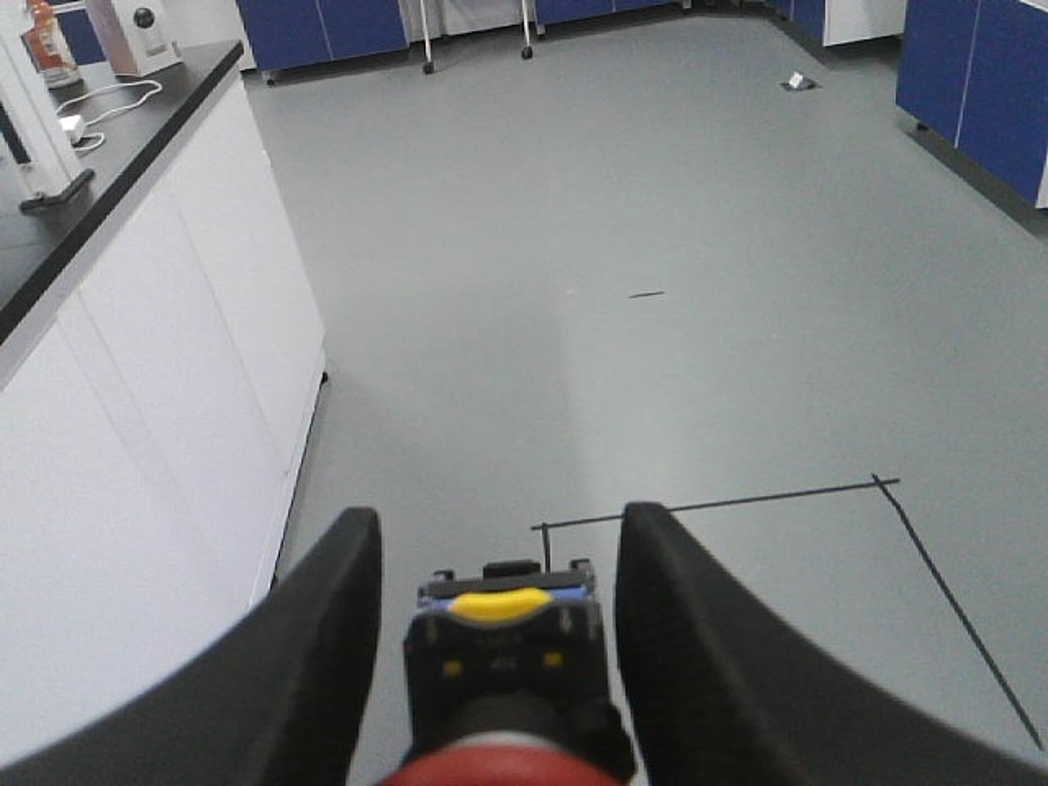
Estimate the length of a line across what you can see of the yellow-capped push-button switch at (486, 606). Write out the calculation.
Physical size: about 1.5 cm
Edge pixels: (449, 610), (550, 601)
Apparent size = sqrt((550 - 449)^2 + (610 - 601)^2) = 101 px
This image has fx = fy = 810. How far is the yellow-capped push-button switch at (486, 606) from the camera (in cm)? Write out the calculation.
Distance from the camera = focal length * physical size / apparent size = 810 * 1.5 / 101 = 12.0 cm
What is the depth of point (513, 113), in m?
3.330
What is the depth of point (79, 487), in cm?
88.8
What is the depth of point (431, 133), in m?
3.301
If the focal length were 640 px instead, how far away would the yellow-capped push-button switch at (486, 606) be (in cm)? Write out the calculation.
Distance from the camera = focal length * physical size / apparent size = 640 * 1.5 / 101 = 9.5 cm
